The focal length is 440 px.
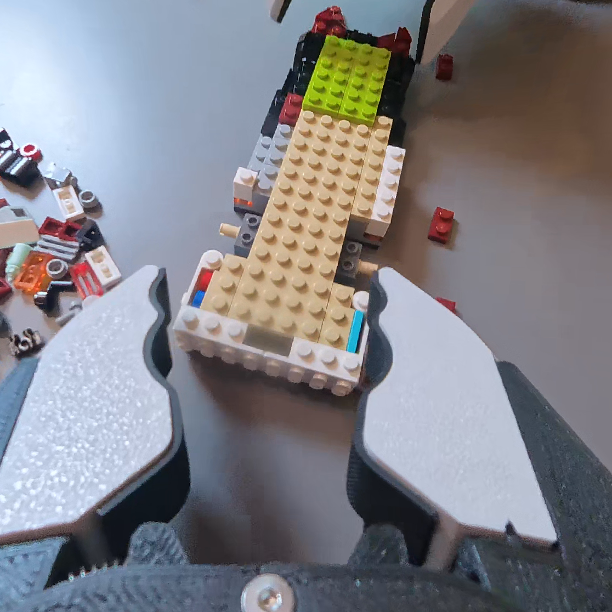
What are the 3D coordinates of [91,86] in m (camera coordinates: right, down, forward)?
(-0.108, -0.109, 0.210)

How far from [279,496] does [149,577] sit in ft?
0.332

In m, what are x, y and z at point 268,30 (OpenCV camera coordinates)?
(-0.023, -0.154, 0.244)

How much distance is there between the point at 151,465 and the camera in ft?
0.222

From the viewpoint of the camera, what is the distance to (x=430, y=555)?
6.8 cm

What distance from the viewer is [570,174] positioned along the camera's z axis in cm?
22.6

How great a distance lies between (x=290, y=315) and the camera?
153mm

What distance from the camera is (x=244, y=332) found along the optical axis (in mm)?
148

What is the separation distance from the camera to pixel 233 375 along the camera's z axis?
0.527 feet

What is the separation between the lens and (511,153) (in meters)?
0.227

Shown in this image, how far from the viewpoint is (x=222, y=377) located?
0.160 m

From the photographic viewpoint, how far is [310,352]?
0.480 ft

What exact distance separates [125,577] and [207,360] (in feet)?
0.372

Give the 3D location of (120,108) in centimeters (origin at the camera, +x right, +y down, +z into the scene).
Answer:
(-9.2, -9.6, 20.6)
